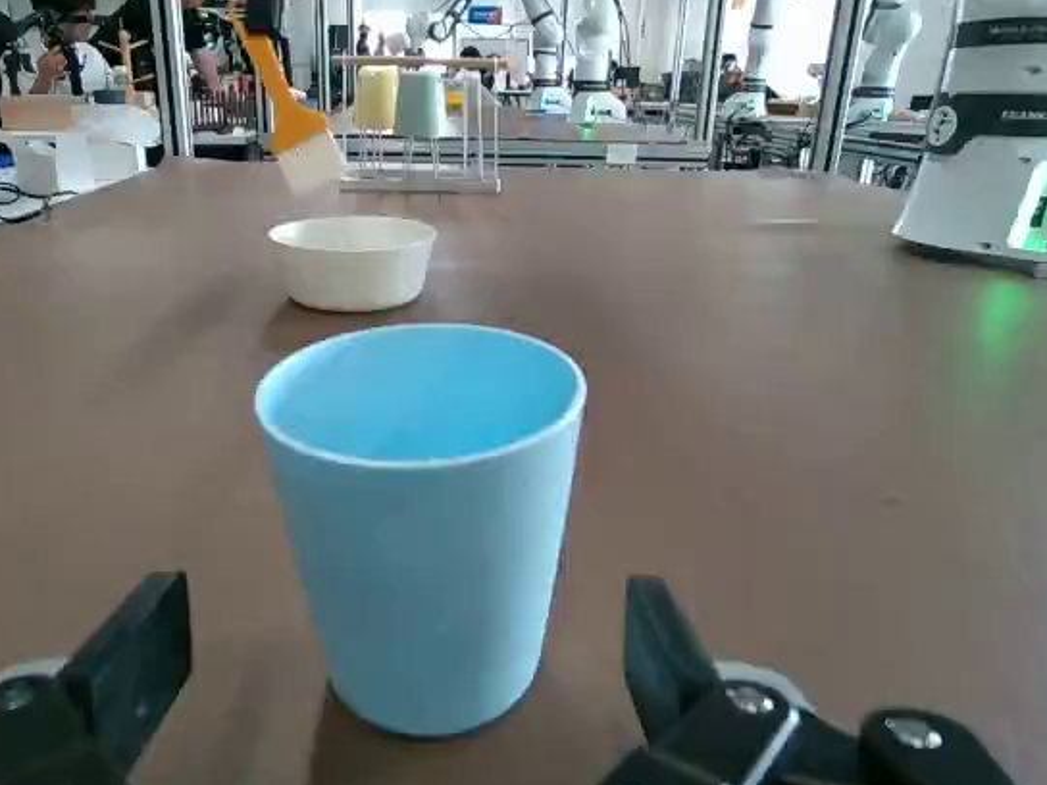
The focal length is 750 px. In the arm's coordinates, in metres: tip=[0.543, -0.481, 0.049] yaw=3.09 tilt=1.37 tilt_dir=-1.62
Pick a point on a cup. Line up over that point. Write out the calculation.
Cup: at (420, 516)
Where the gripper would land: (412, 585)
Error right in the picture ≈ 0.002 m
Error up in the picture ≈ 0.004 m
Picture right, in the arm's axes = (cos(yaw), sin(yaw)) = (cos(3.09), sin(3.09)) = (-0.999, 0.052)
Picture up, in the arm's axes = (-sin(yaw), cos(yaw)) = (-0.052, -0.999)
Move = error right * picture right + error up * picture up = 0.002 * (-0.999, 0.052) + 0.004 * (-0.052, -0.999) = (-0.002, -0.004) m
Target = tip + move = (0.543, -0.481) + (-0.002, -0.004) = (0.541, -0.485) m
Length of the move = sqrt((-0.002)^2 + (-0.004)^2) = 0.004 m
Lined up before the move (within 0.02 m)? 0.004 < 0.02, so yes
